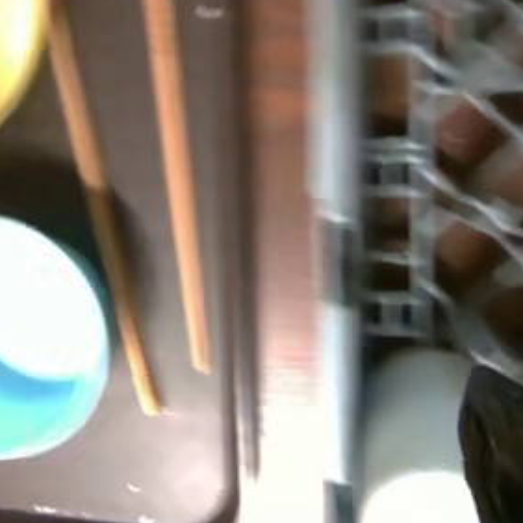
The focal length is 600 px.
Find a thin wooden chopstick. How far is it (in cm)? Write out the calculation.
Position in the image: (75, 102)
Edge pixels: (51, 11), (152, 414)
Size in pixels = sqrt((152 - 51)^2 + (414 - 11)^2) = 415 px
Physical size: about 22.9 cm
Distance = focal length * physical size / size in pixels = 600 * 22.9 / 415 = 33.1 cm
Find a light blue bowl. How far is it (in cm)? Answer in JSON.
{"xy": [25, 410], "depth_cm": 33.8}
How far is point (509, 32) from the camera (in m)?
0.267
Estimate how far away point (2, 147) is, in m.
0.342
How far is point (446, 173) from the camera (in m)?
0.282
